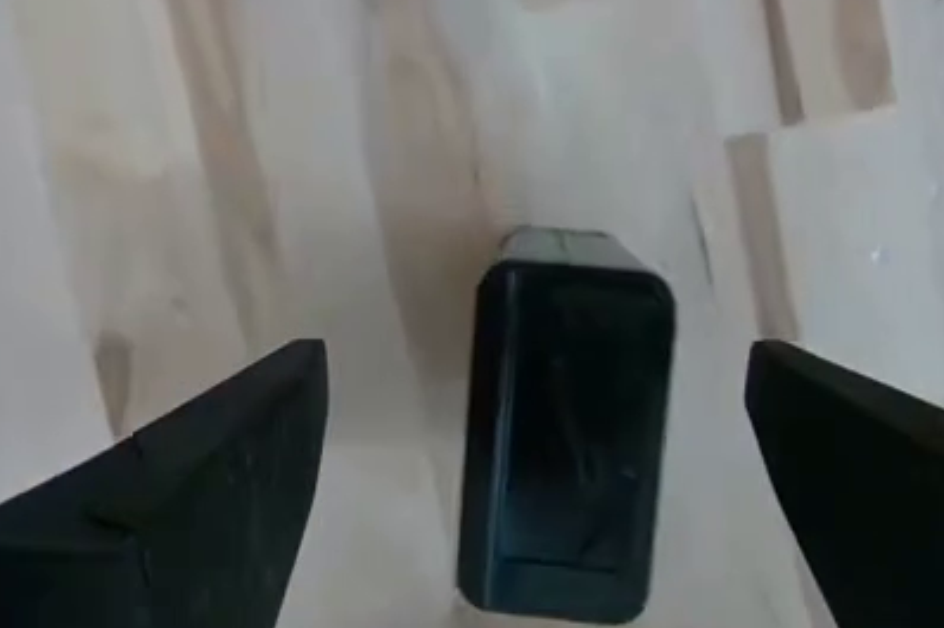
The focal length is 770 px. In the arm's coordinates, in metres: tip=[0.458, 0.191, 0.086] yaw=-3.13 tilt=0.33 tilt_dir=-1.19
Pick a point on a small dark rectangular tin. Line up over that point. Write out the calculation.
Small dark rectangular tin: at (568, 420)
Spot straight below the gripper: (547, 359)
Gap right in the image ≈ 0.003 m
Gap up in the image ≈ -0.010 m
Image right, in the arm's axes = (cos(yaw), sin(yaw)) = (cos(-3.13), sin(-3.13)) = (-1.000, -0.012)
Image up, in the arm's axes = (-sin(yaw), cos(yaw)) = (0.012, -1.000)
Move = gap right · image right + gap up · image up = 0.003 · (-1.000, -0.012) + (-0.010) · (0.012, -1.000) = (-0.003, 0.010) m
Goal = tip + move = (0.458, 0.191) + (-0.003, 0.010) = (0.455, 0.201) m
Distance to move = √((-0.003)² + 0.010²) = 0.010 m
Already lined up (within 0.02 m)? 0.010 < 0.02, so yes
